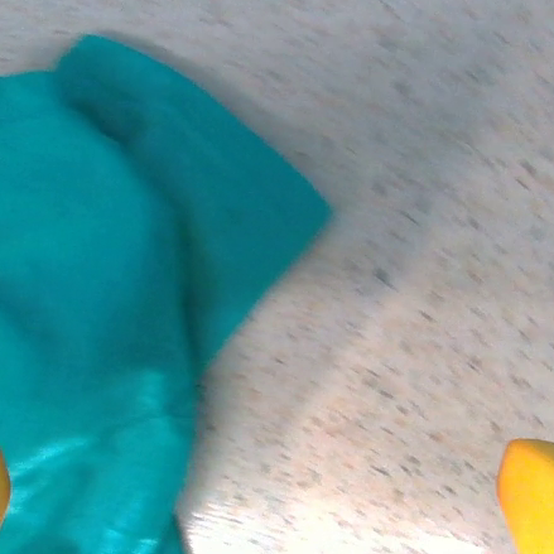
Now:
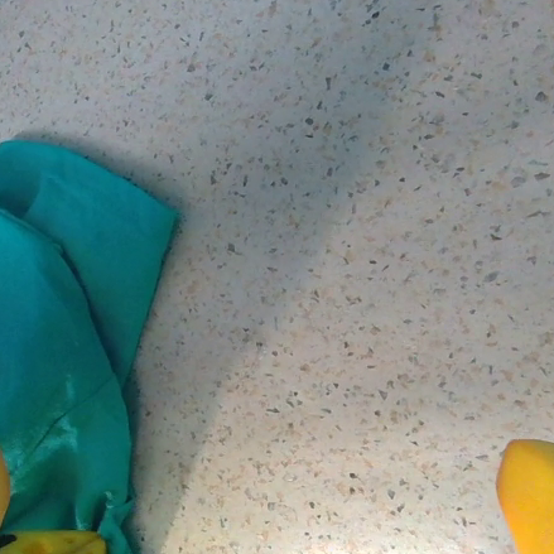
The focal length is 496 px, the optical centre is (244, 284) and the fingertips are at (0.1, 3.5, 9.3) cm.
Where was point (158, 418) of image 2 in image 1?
[222, 436]
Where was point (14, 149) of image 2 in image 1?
[107, 52]
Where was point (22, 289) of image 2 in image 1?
[113, 252]
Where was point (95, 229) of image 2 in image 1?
[228, 203]
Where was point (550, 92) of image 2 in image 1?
out of view
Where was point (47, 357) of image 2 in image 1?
[126, 350]
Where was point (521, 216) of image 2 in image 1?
out of view
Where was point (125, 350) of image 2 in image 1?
[207, 350]
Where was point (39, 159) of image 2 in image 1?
[150, 81]
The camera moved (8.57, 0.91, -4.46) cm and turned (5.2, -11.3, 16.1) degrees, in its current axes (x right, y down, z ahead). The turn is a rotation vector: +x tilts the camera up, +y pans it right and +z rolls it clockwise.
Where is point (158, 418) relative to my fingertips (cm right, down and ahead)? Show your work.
In image 1: (222, 436)
Lens distortion: small
With the camera's turn undone = (222, 436) rotated by (-5.2, 11.3, -16.1) degrees = (372, 476)
Shift in x = 372 − 158 = 214 px
Pixels from centre = 372 − 244 = 128 px
Depth = (focal length × move right − pixels from centre × move ahead) ÷ shift = (496 × 8.57 − 128 × (-4.46)) ÷ 214 = (4250.72 − (-570.88)) ÷ 214 = 4821.6 ÷ 214 = 22.5 cm
Right of the camera = (x − centre x) × depth ÷ focal length = (158 − 244) × 22.5 ÷ 496 = -3.9 cm
Down from the camera = (y − centre y) × depth ÷ focal length = (418 − 284) × 22.5 ÷ 496 = 6.1 cm
From the fingertips = (right, down, depth) − fingertips = (-3.9, 6.1, 22.5) − (0.1, 3.5, 9.3) = (-4.0, 2.6, 13.2) cm
Between the fingers? no
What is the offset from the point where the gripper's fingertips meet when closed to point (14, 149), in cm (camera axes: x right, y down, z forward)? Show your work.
In image 1: (107, 52)
Lens distortion: small
With the camera's turn undone = (107, 52) rotated by (-5.2, 11.3, -16.1) degrees = (162, 143)
Shift in x = 162 − 14 = 148 px
Pixels from centre = 162 − 244 = -82 px
Depth = (focal length × move right − pixels from centre × move ahead) ÷ shift = (496 × 8.57 − (-82) × (-4.46)) ÷ 148 = (4250.72 − 365.72) ÷ 148 = 3885 ÷ 148 = 26.2 cm
Right of the camera ≈ -12.3 cm
Down from the camera ≈ -7.2 cm
From the fingertips = (right, down, depth) − fingertips = (-12.3, -7.2, 26.2) − (0.1, 3.5, 9.3) = (-12.4, -10.7, 16.9) cm
Between the fingers? no
